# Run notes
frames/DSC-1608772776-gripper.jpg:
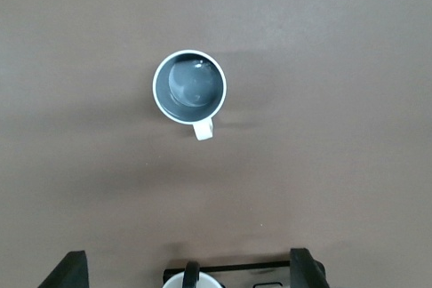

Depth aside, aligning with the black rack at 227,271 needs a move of 3.9 cm right and 20.1 cm down.
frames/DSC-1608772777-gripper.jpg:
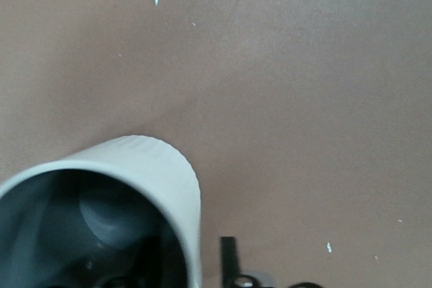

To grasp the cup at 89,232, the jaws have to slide left.
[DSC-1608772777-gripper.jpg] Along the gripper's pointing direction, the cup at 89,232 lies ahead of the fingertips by 4.0 cm.
